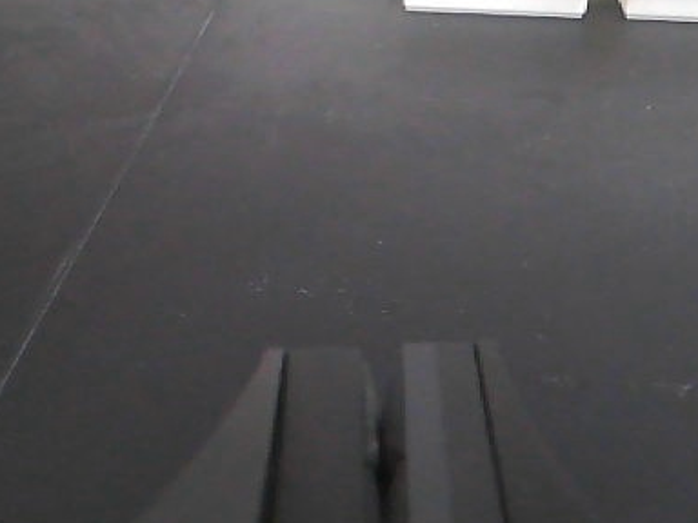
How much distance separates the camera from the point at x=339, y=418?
9.9 centimetres
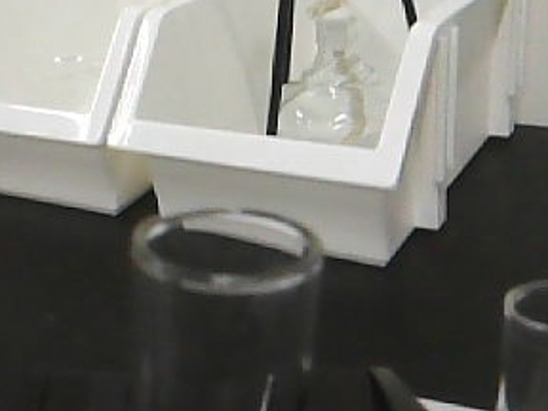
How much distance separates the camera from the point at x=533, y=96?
62.1 centimetres
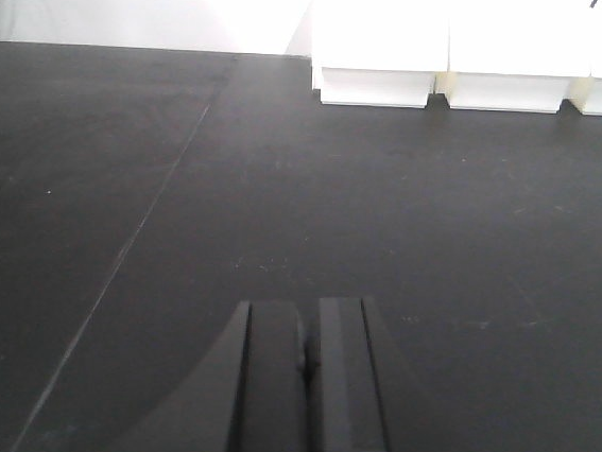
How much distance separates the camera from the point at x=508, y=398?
29.0 centimetres
